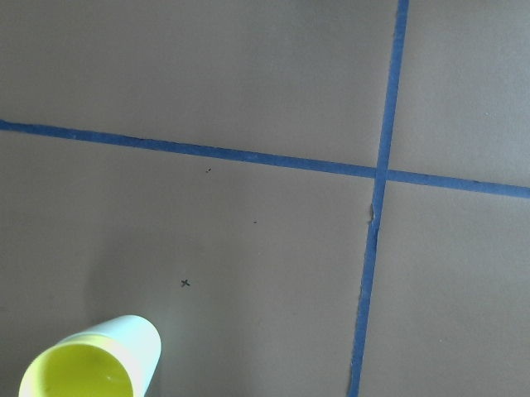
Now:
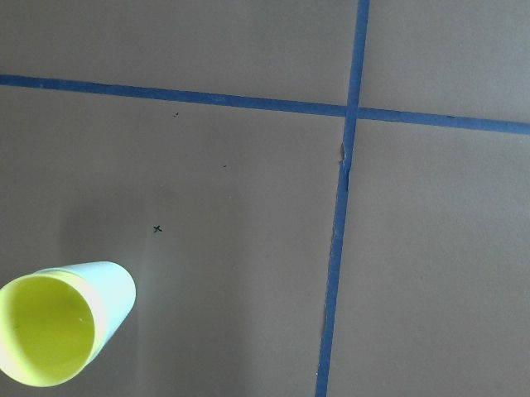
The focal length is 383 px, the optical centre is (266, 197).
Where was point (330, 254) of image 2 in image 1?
[357, 313]
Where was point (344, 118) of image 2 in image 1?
[373, 179]
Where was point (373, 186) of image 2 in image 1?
[401, 247]
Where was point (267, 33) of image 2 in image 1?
[301, 94]
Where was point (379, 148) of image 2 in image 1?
[407, 210]
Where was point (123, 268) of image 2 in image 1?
[150, 322]
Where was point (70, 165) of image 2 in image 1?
[100, 217]
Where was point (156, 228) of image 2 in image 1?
[184, 282]
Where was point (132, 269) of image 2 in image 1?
[158, 322]
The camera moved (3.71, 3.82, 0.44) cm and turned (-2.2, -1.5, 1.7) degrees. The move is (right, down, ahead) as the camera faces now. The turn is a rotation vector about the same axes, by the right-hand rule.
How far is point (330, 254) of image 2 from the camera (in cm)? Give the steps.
In image 1: (357, 313)
Lens distortion: small
Corrected for the turn = (357, 313) rotated by (2.2, 1.5, -1.7) degrees = (370, 295)
Disparity in y = 295 − 254 = 41 px
Pixels from centre = 295 − 197 = 98 px
Depth = (focal length × move down − pixels from centre × move ahead) / disparity = (383 × 3.82 − 98 × 0.44) / 41 = (1463.06 − 43.12) / 41 = 1419.94 / 41 = 34.6 cm
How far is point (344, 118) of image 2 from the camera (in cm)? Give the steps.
In image 1: (373, 179)
Lens distortion: small
Corrected for the turn = (373, 179) rotated by (2.2, 1.5, -1.7) degrees = (383, 161)
Disparity in y = 161 − 118 = 43 px
Pixels from centre = 161 − 197 = -36 px
Depth = (focal length × move down − pixels from centre × move ahead) / disparity = (383 × 3.82 − (-36) × 0.44) / 43 = (1463.06 − (-15.84)) / 43 = 1478.9 / 43 = 34.4 cm
